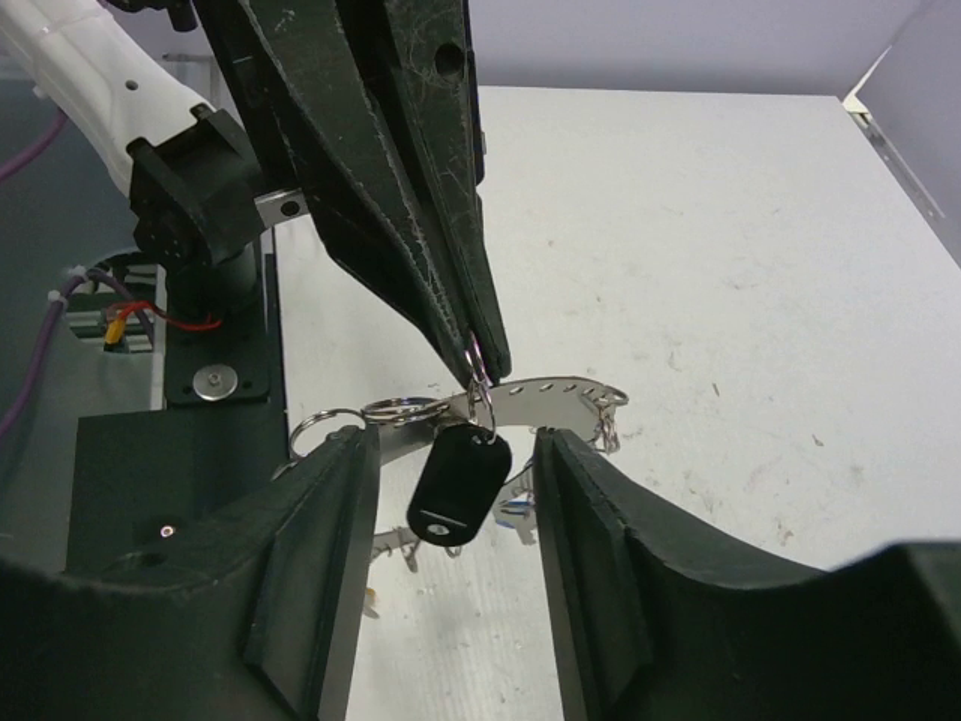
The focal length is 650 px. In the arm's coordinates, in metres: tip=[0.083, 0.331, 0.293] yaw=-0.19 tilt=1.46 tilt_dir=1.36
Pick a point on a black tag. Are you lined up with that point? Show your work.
Black tag: at (470, 458)
Where the gripper would land, going straight down: (439, 483)
Gap right in the image ≈ 0.007 m
Gap up in the image ≈ 0.004 m
Image right, in the arm's axes = (cos(yaw), sin(yaw)) = (cos(-0.19), sin(-0.19)) = (0.982, -0.189)
Image up, in the arm's axes = (-sin(yaw), cos(yaw)) = (0.189, 0.982)
Move = gap right × image right + gap up × image up = 0.007 × (0.982, -0.189) + 0.004 × (0.189, 0.982) = (0.008, 0.003) m
New position = tip + move = (0.083, 0.331) + (0.008, 0.003) = (0.091, 0.334) m
Distance to move = √(0.008² + 0.003²) = 0.009 m
Lined up (within 0.02 m)? 0.009 < 0.02, so yes
